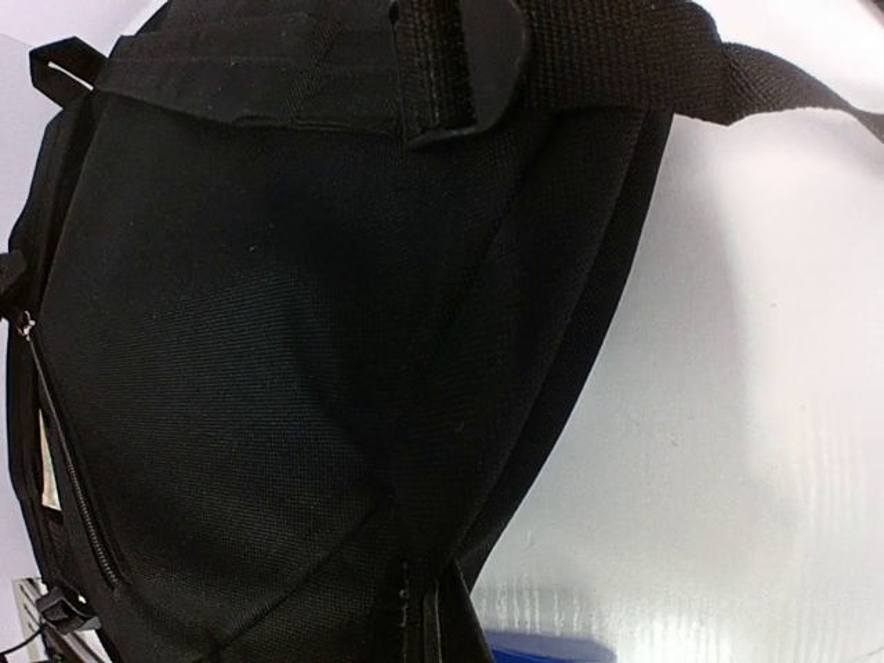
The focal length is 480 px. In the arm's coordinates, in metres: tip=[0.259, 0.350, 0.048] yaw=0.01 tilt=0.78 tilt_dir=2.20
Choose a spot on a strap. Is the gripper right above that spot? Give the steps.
Strap: at (69, 58)
Where the gripper would land: (513, 524)
Gap right in the image ≈ -0.288 m
Gap up in the image ≈ 0.275 m
Image right, in the arm's axes = (cos(yaw), sin(yaw)) = (cos(0.01), sin(0.01)) = (1.000, 0.010)
Image up, in the arm's axes = (-sin(yaw), cos(yaw)) = (-0.010, 1.000)
Move = gap right * image right + gap up * image up = -0.288 * (1.000, 0.010) + 0.275 * (-0.010, 1.000) = (-0.291, 0.272) m
New position = tip + move = (0.259, 0.350) + (-0.291, 0.272) = (-0.032, 0.622) m
Distance to move = sqrt((-0.291)^2 + 0.272^2) = 0.398 m
Lined up (within 0.02 m)? 0.398 >= 0.02, so no
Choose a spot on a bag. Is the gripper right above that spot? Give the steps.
Bag: at (318, 261)
Where the gripper would land: (513, 524)
Gap right in the image ≈ -0.060 m
Gap up in the image ≈ 0.084 m
Image right, in the arm's axes = (cos(yaw), sin(yaw)) = (cos(0.01), sin(0.01)) = (1.000, 0.010)
Image up, in the arm's axes = (-sin(yaw), cos(yaw)) = (-0.010, 1.000)
Move = gap right * image right + gap up * image up = -0.060 * (1.000, 0.010) + 0.084 * (-0.010, 1.000) = (-0.061, 0.083) m
New position = tip + move = (0.259, 0.350) + (-0.061, 0.083) = (0.198, 0.433) m
Distance to move = sqrt((-0.061)^2 + 0.083^2) = 0.103 m
Lined up (within 0.02 m)? 0.103 >= 0.02, so no
